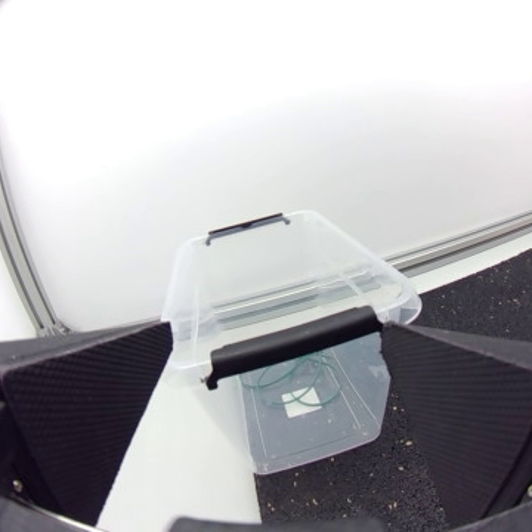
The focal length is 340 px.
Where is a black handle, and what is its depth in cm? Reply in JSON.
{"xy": [275, 348], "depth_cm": 19.2}
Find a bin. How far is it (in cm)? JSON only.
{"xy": [284, 296], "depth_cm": 57.6}
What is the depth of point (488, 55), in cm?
54.3
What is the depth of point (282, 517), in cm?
22.1
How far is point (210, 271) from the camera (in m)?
0.456
